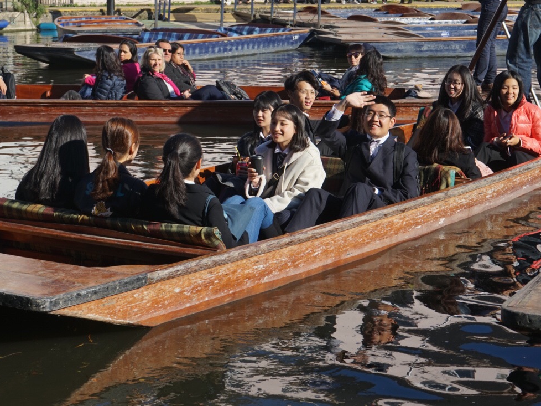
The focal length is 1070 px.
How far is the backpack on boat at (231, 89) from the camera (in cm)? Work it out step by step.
Edge pixels: (217, 79), (244, 100)
True span ≈ 36.8 cm
Span in pixels = √((244 - 217)² + (100 - 79)²) = 34 px
Distance = focal length × true span / span in pixels = 1070 × 36.8 / 34 = 1158.1 cm
